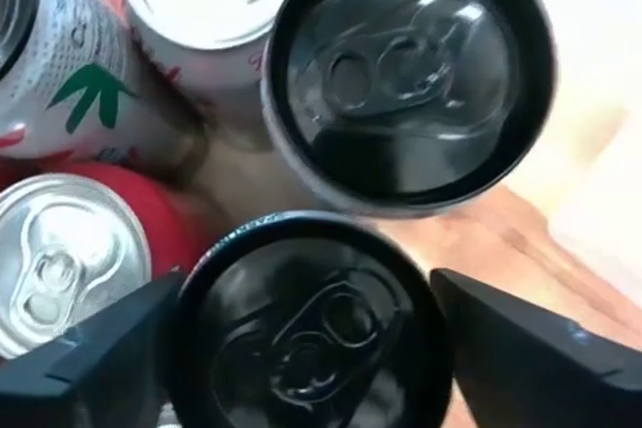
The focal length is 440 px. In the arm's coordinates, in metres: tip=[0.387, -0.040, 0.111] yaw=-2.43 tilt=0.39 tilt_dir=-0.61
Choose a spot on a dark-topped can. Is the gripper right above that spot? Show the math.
Dark-topped can: at (313, 336)
Going straight down, the gripper lands at: (319, 295)
Offset right in the picture ≈ -0.001 m
Offset up in the picture ≈ -0.006 m
Picture right, in the arm's axes = (cos(yaw), sin(yaw)) = (cos(-2.43), sin(-2.43)) = (-0.757, -0.653)
Picture up, in the arm's axes = (-sin(yaw), cos(yaw)) = (0.653, -0.757)
Move = offset right * picture right + offset up * picture up = -0.001 * (-0.757, -0.653) + (-0.006) * (0.653, -0.757) = (-0.003, 0.005) m
Goal = tip + move = (0.387, -0.040) + (-0.003, 0.005) = (0.384, -0.035) m
Distance to move = sqrt((-0.003)^2 + 0.005^2) = 0.006 m
Lined up (within 0.02 m)? 0.006 < 0.02, so yes
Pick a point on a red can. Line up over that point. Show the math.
Red can: at (50, 262)
Going straight down, the gripper lands at: (319, 295)
Offset right in the picture ≈ -0.078 m
Offset up in the picture ≈ 0.006 m
Picture right, in the arm's axes = (cos(yaw), sin(yaw)) = (cos(-2.43), sin(-2.43)) = (-0.757, -0.653)
Picture up, in the arm's axes = (-sin(yaw), cos(yaw)) = (0.653, -0.757)
Move = offset right * picture right + offset up * picture up = -0.078 * (-0.757, -0.653) + 0.006 * (0.653, -0.757) = (0.063, 0.046) m
Goal = tip + move = (0.387, -0.040) + (0.063, 0.046) = (0.450, 0.006) m
Distance to move = sqrt(0.063^2 + 0.046^2) = 0.078 m
Lined up before moving (within 0.02 m)? 0.078 >= 0.02, so no
